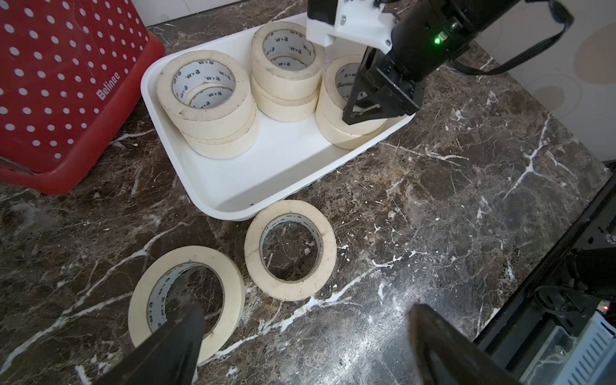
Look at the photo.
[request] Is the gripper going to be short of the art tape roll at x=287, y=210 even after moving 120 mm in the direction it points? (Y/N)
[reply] Y.
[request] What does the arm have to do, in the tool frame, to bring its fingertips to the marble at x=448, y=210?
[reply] Right by 236 mm, down by 99 mm, forward by 243 mm.
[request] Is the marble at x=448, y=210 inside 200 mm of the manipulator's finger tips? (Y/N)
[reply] N.
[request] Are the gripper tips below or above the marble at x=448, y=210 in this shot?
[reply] Below.
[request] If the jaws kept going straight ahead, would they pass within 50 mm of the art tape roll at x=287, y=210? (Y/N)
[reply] N.
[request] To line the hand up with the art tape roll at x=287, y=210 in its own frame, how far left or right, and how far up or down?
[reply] Left by 24 mm, down by 61 mm.
